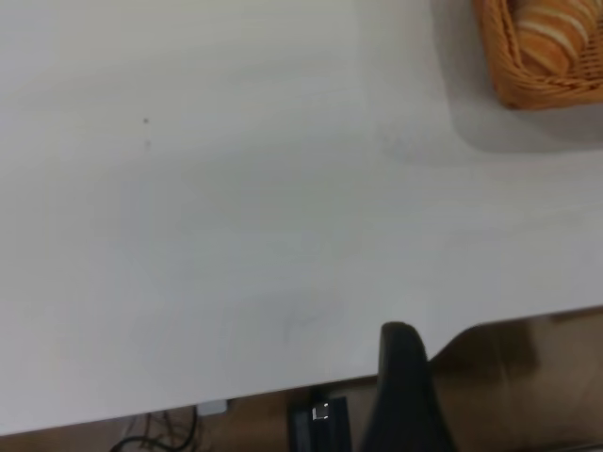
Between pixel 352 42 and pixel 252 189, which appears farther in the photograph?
pixel 352 42

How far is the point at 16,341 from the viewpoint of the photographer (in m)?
0.43

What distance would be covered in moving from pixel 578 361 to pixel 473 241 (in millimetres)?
872

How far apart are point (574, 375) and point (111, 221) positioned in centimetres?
103.6

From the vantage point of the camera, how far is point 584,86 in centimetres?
38.2

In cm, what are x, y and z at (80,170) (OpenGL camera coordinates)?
(-18.1, 4.9, -46.2)

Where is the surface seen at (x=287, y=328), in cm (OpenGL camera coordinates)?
(-1.5, -7.2, -43.2)

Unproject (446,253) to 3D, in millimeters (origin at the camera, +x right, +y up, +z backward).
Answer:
(107, -16, -450)

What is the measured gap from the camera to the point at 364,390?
3.681 ft

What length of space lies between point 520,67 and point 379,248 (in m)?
0.16

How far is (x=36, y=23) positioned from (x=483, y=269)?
42.5 cm

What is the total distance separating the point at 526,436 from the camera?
3.733 feet

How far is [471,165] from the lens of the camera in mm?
471

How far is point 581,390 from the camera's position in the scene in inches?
45.74

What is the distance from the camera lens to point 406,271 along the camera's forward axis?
445mm

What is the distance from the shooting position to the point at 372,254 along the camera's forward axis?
1.470ft

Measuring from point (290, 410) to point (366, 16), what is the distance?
2.675 feet

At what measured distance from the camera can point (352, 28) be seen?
503mm

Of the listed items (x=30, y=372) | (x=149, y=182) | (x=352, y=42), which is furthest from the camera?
(x=352, y=42)

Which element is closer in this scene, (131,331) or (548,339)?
(131,331)

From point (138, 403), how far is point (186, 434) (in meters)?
0.77

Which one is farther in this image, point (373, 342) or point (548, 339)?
point (548, 339)

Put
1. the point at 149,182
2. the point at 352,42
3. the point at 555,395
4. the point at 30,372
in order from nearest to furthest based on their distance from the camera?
the point at 30,372 → the point at 149,182 → the point at 352,42 → the point at 555,395
